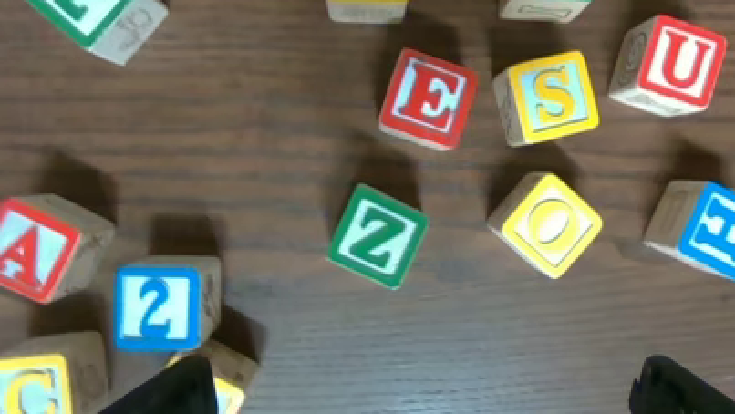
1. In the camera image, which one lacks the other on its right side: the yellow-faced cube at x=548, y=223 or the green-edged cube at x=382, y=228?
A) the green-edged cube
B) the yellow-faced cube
B
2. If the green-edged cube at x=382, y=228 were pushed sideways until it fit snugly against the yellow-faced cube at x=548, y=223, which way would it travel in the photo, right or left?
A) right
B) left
A
